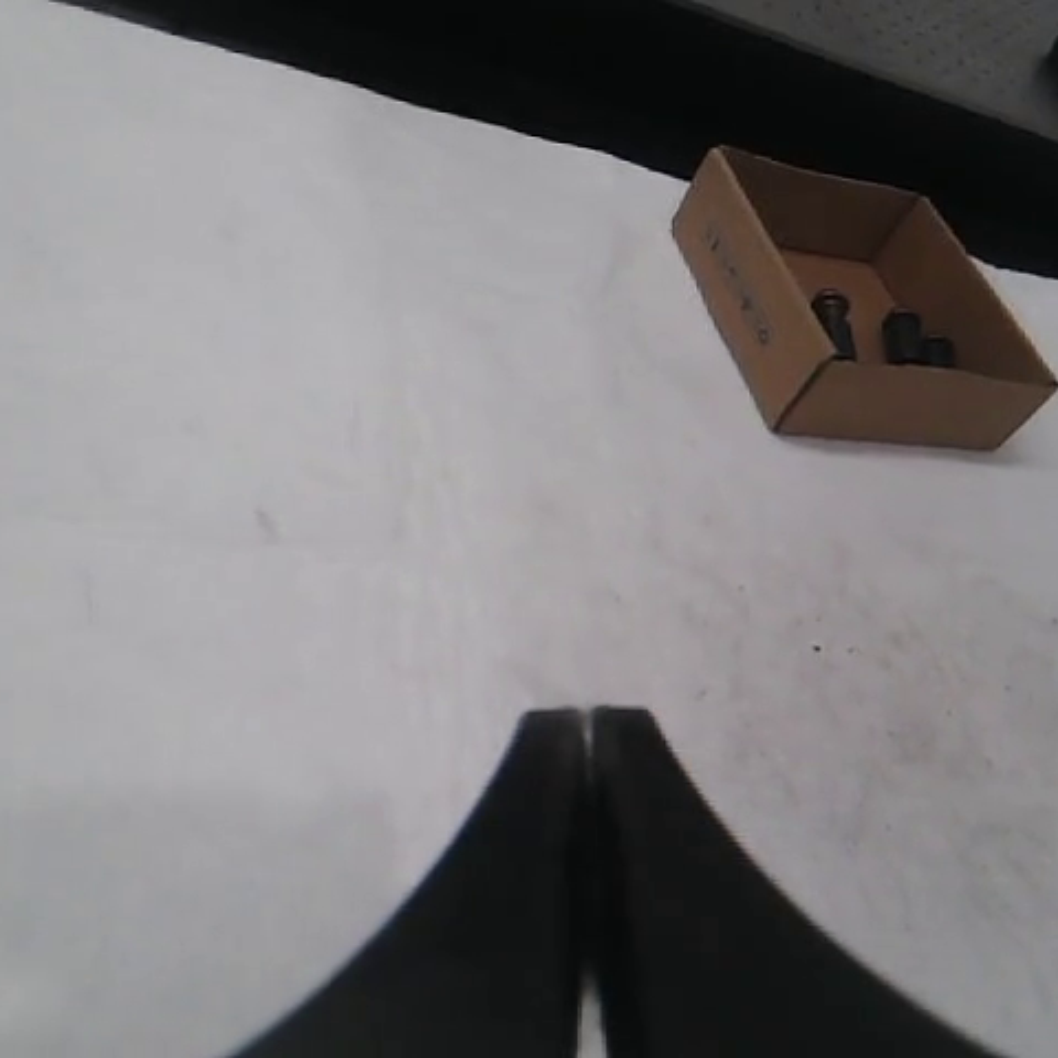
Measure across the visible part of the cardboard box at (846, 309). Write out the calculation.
True size ≈ 18.5 cm
Edges: (731, 151), (943, 443)
Size in the image = sqrt((943 - 731)^2 + (443 - 151)^2) = 361 px
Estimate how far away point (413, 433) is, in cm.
41.1
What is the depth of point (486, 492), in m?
0.406
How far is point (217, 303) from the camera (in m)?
0.414
